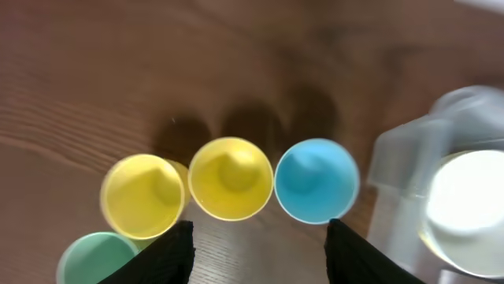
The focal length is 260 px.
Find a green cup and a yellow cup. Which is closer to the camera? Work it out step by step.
Green cup: pixel (98, 253), depth ≈ 26.3 cm
Yellow cup: pixel (230, 168), depth ≈ 32.0 cm
Comparison: 26.3 < 32.0
Closer: green cup
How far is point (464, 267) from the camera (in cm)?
24.8
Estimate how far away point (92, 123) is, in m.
0.329
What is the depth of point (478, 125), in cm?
21.7
